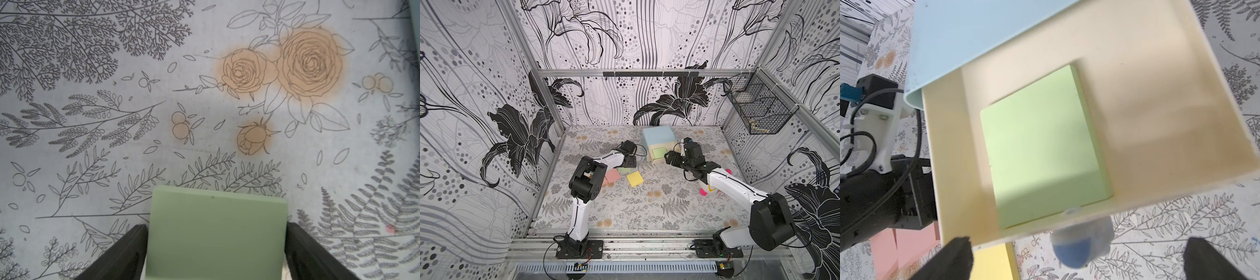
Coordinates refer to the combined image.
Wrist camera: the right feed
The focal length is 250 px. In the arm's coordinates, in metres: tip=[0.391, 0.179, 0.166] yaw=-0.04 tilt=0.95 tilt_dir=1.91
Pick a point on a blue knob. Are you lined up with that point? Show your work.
Blue knob: pixel (1082, 244)
Going straight down, the gripper lands at: (1109, 245)
Error right in the picture ≈ -0.009 m
Error up in the picture ≈ 0.001 m
Picture right, in the arm's axes = (cos(yaw), sin(yaw)) = (cos(-0.04), sin(-0.04)) = (0.999, -0.040)
Picture up, in the arm's axes = (-sin(yaw), cos(yaw)) = (0.040, 0.999)
Move = error right × picture right + error up × picture up = -0.009 × (0.999, -0.040) + 0.001 × (0.040, 0.999) = (-0.009, 0.001) m
New position = tip + move = (0.391, 0.179) + (-0.009, 0.001) = (0.382, 0.180) m
Length of the move = √((-0.009)² + 0.001²) = 0.009 m
Lined up (within 0.02 m)? 0.009 < 0.02, so yes
